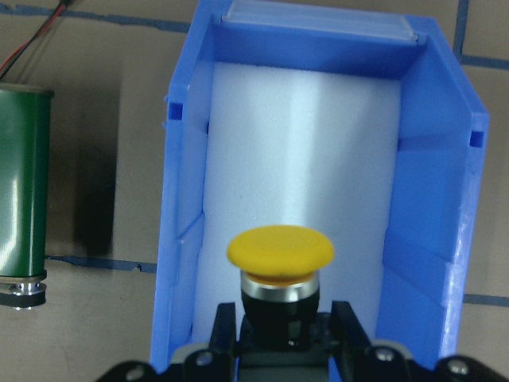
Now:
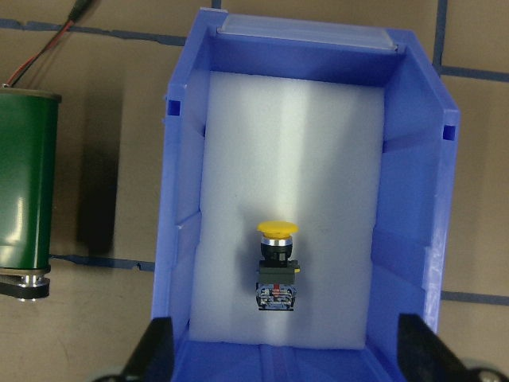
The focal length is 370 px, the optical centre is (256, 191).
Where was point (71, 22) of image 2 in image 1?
[63, 6]
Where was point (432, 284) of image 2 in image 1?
[452, 302]
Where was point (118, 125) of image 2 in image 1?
[116, 119]
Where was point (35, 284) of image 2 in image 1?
[30, 292]
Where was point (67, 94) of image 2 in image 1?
[61, 86]
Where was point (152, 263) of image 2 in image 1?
[153, 265]
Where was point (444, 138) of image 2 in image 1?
[471, 144]
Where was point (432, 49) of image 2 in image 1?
[452, 37]
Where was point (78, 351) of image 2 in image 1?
[78, 353]
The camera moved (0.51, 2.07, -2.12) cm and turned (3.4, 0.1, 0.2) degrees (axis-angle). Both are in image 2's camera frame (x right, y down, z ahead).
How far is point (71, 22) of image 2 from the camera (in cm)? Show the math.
Match in image 1: (63, 6)
Lens distortion: small
With the camera's turn undone = (63, 6) rotated by (-3.4, -0.1, -0.2) degrees = (67, 33)
Parallax in y = 33 − 22 = 11 px
Pixels from centre = 33 − 191 = -158 px
Depth = (focal length × move down − pixels from centre × move ahead) / parallax = (370 × 2.07 − (-158) × (-2.12)) / 11 = (765.9 − 334.96) / 11 = 430.94 / 11 = 39.2 cm
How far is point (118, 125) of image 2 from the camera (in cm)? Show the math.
Match in image 1: (116, 119)
Lens distortion: small
With the camera's turn undone = (116, 119) rotated by (-3.4, -0.1, -0.2) degrees = (116, 142)
Parallax in y = 142 − 125 = 17 px
Pixels from centre = 142 − 191 = -49 px
Depth = (focal length × move down − pixels from centre × move ahead) / parallax = (370 × 2.07 − (-49) × (-2.12)) / 17 = (765.9 − 103.88) / 17 = 662.02 / 17 = 38.9 cm
